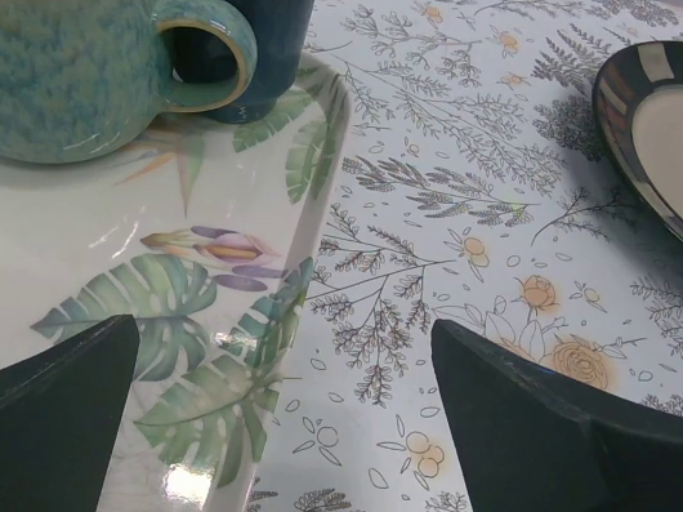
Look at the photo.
Prompt: In image terms, which way, right or left, should the gripper shift to go from the dark blue cup at 282,39 over to the teal mug at 40,45?
Response: left

Prompt: If this photo were flipped horizontally, left to right, would the dark blue cup at 282,39 be on the left or right side of the teal mug at 40,45?
Response: left

